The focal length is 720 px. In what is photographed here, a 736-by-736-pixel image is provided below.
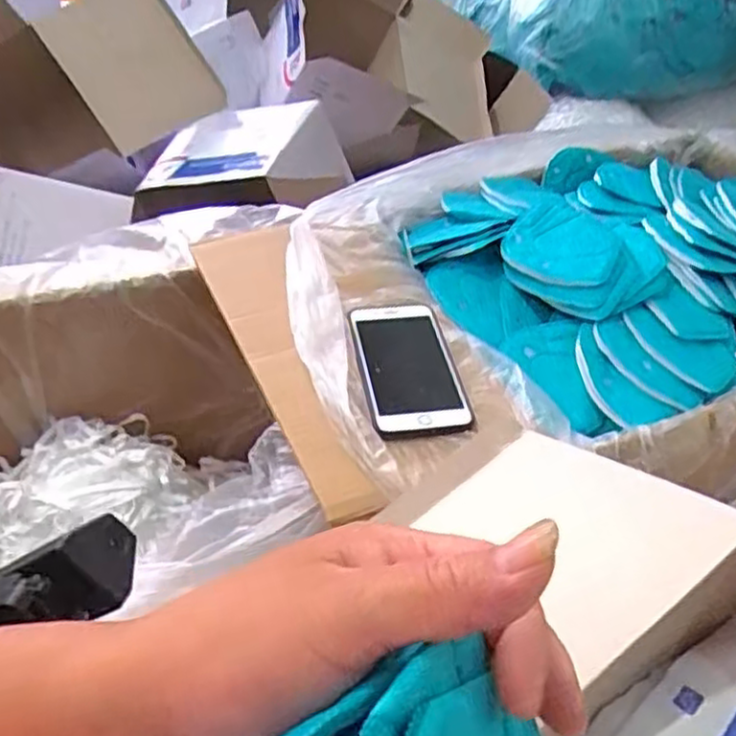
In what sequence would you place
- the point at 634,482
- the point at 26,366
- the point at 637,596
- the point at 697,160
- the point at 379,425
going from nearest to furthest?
the point at 637,596
the point at 634,482
the point at 379,425
the point at 26,366
the point at 697,160

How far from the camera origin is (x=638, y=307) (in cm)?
67.9

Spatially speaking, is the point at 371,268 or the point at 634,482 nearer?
the point at 634,482

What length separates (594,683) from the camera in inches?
11.34

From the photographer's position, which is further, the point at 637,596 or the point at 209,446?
the point at 209,446

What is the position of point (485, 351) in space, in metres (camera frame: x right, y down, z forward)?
(0.105, -0.015, 0.649)

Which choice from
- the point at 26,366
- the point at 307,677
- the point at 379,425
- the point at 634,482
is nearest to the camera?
the point at 307,677

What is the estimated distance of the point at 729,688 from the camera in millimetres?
323

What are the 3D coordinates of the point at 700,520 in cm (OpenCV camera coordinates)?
(14.8, 6.8, 32.2)

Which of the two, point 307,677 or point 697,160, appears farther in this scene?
point 697,160

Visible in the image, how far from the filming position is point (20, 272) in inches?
29.30

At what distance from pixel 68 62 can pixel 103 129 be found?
0.174 m

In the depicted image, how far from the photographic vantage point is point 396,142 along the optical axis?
1296 millimetres

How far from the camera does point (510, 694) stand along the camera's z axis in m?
0.195

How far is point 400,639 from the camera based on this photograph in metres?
0.183

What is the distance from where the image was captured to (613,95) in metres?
1.511

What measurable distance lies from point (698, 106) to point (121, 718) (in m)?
1.625

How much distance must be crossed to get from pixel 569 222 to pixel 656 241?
93 millimetres

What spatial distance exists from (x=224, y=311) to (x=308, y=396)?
128mm

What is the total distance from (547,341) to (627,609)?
41.2cm

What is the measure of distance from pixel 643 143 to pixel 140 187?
0.733 m

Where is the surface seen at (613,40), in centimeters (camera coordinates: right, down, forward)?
(49.9, -66.5, 146.9)

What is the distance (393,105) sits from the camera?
48.36 inches
